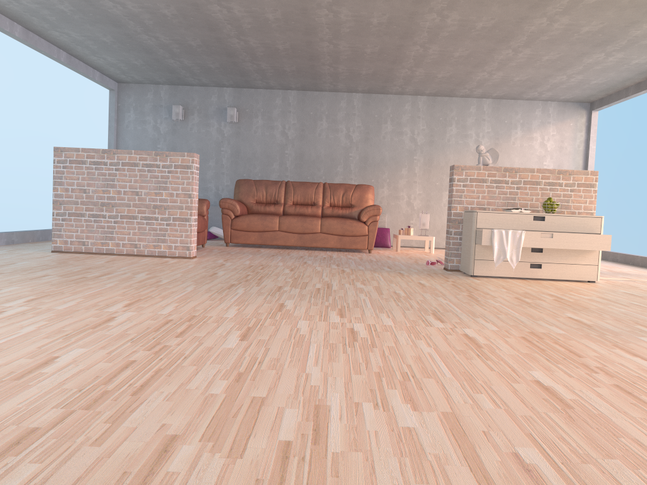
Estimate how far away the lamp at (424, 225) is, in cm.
829.8
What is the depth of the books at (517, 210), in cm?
524.5
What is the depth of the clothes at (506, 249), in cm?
489.6
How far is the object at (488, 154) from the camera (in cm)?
559.2
